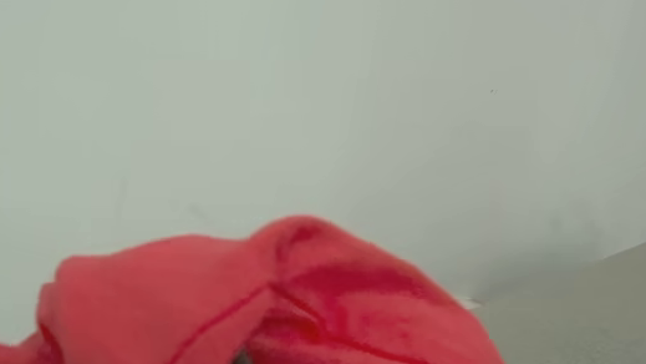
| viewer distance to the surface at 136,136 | 62 centimetres |
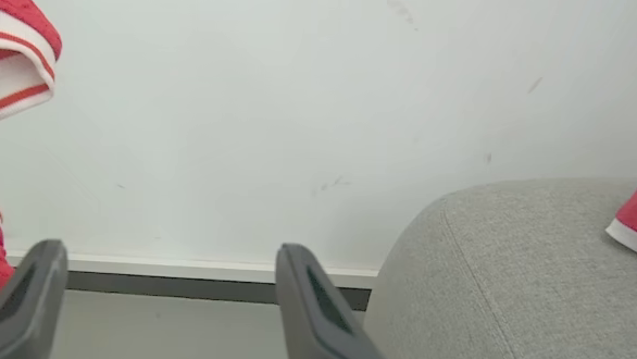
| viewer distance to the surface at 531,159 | 74 centimetres |
